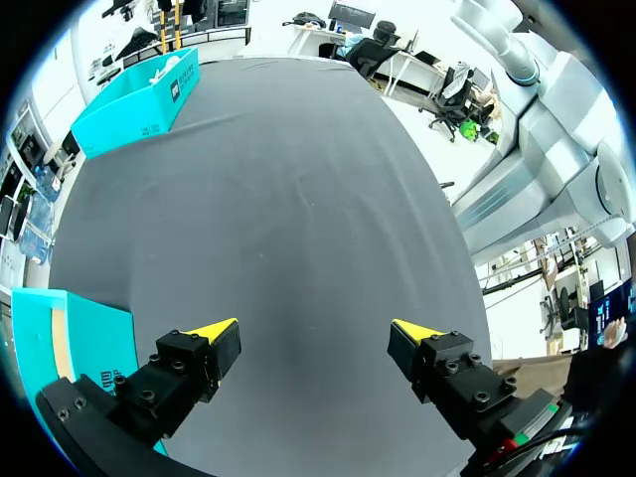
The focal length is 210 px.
point (249, 377) z-depth: 22.2 centimetres.
Euclidean distance point (483, 169) to point (249, 377): 92.8 centimetres.
viewer distance to point (347, 88): 58.4 centimetres.
viewer distance to point (370, 120): 50.8 centimetres.
point (340, 106) z-depth: 50.9 centimetres.
